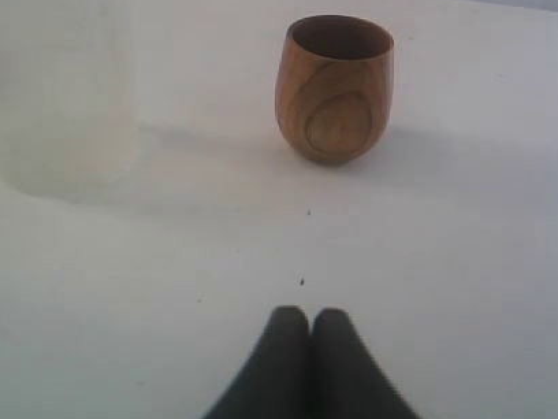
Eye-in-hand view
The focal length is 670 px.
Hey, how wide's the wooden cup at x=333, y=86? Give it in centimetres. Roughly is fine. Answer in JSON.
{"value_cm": 7}
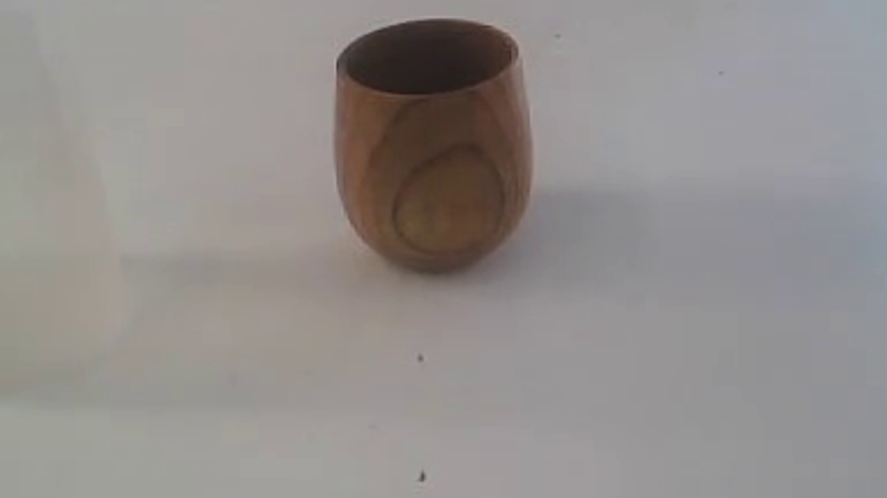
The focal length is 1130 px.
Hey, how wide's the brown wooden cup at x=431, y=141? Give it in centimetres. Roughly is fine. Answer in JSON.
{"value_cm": 8}
